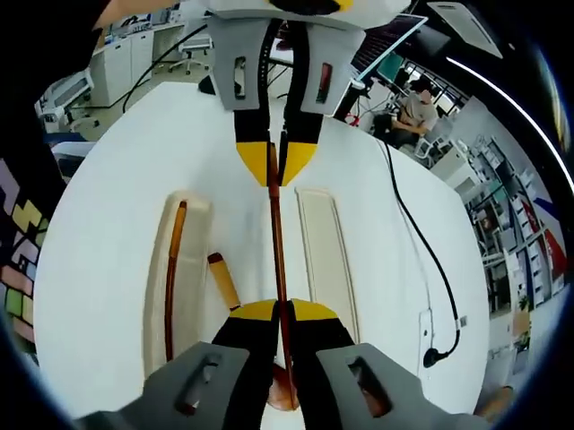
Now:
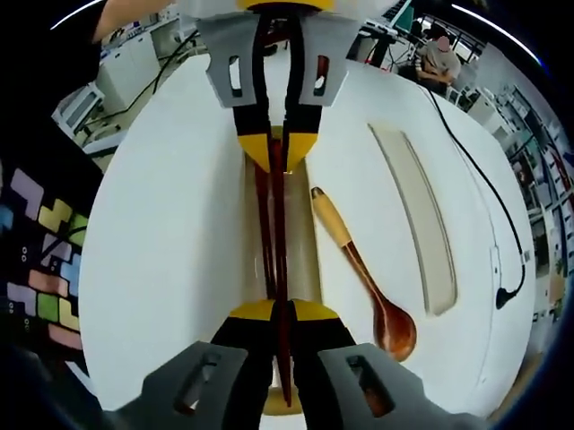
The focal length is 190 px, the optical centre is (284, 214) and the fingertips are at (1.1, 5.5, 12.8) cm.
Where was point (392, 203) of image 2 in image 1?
[298, 272]
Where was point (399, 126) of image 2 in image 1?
[333, 190]
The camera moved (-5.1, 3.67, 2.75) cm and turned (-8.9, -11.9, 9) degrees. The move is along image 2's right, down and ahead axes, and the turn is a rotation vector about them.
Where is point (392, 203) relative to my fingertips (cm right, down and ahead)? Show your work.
Match in image 1: (298, 272)
Lens distortion: too large to triangulate
Depth by eye ≈ 16.9 cm
Right of the camera ≈ 10.9 cm
Down from the camera ≈ -1.1 cm
From the fingertips = (right, down, depth) - fingertips = (10.9, -1.1, 16.9) - (1.1, 5.5, 12.8) = (9.8, -6.6, 4.1) cm
Between the fingers? no
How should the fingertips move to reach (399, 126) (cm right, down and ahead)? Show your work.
Match in image 1: (333, 190)
Lens distortion: too large to triangulate
Depth by eye ≈ 22.1 cm
Right of the camera ≈ 17.1 cm
Down from the camera ≈ -13.0 cm
From the fingertips = (right, down, depth) - fingertips = (17.1, -13.0, 22.1) - (1.1, 5.5, 12.8) = (16.0, -18.5, 9.3) cm
Between the fingers? no
